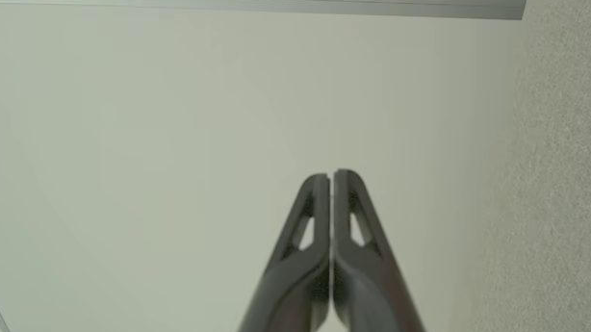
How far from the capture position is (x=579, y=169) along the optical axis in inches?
10.14

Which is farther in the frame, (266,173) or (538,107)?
(266,173)

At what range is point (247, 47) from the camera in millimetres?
629

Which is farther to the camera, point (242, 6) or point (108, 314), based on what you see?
point (108, 314)

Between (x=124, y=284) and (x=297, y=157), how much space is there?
440 mm

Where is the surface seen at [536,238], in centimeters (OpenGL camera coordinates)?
(16.4, -4.9, -32.0)

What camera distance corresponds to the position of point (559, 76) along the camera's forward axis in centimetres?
28.6

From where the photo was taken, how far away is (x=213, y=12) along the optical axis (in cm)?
60.4

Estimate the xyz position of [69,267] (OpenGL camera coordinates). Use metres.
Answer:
(-0.406, -0.180, -0.915)

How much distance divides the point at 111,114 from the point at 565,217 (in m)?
0.621

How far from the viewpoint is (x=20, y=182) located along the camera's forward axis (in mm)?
805

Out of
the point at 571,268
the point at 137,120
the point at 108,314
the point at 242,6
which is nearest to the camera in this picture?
the point at 571,268

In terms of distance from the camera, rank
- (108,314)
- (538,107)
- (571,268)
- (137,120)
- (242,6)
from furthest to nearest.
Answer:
(108,314)
(137,120)
(242,6)
(538,107)
(571,268)

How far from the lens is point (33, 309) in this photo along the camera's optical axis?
0.999 metres

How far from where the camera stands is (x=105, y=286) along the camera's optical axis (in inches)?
36.97

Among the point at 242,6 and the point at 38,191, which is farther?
the point at 38,191

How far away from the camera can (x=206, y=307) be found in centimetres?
95.0

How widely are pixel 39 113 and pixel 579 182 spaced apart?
0.714m

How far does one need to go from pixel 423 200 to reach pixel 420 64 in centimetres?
23.7

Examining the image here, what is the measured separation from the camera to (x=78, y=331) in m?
1.029

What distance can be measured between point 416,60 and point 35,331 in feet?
3.071

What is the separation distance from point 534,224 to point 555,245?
0.117ft

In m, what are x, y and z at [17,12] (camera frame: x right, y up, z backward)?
(-0.369, 0.203, -0.631)
